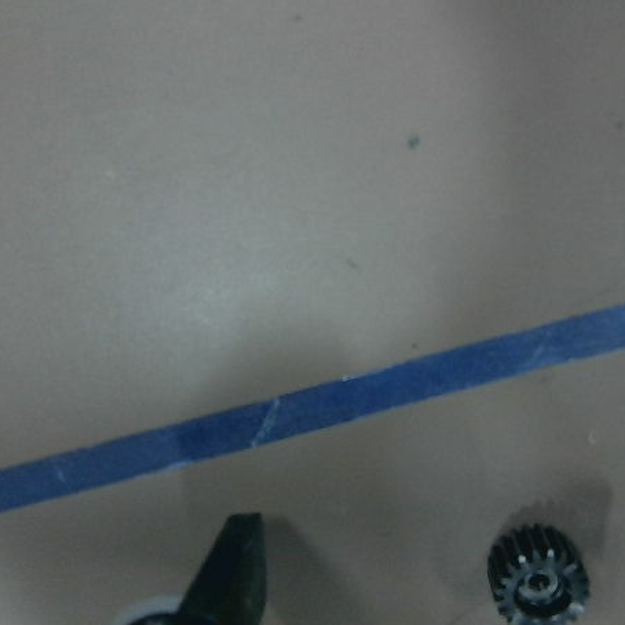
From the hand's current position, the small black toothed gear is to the right.
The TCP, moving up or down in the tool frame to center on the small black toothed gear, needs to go 0.4cm down.
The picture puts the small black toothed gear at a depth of 14.5cm.
